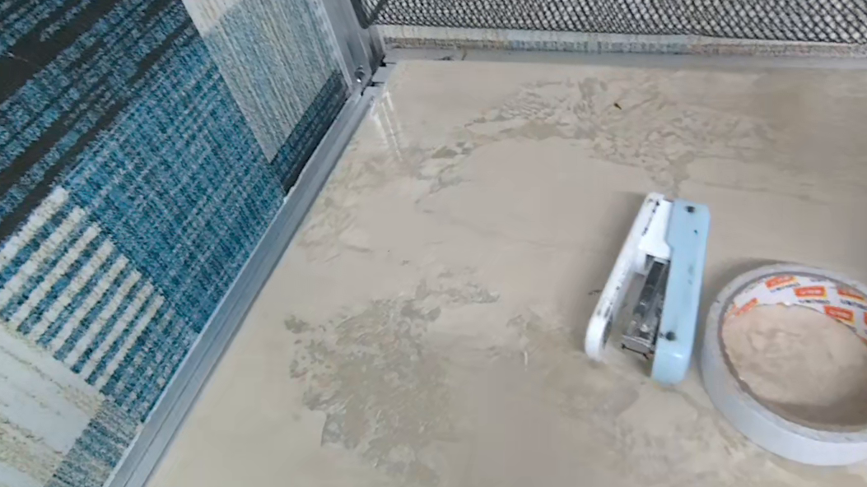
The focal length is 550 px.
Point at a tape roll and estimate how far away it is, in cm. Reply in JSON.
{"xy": [776, 283], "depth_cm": 28.5}
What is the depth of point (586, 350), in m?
0.28
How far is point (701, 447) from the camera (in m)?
0.26
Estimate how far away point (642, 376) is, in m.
0.28
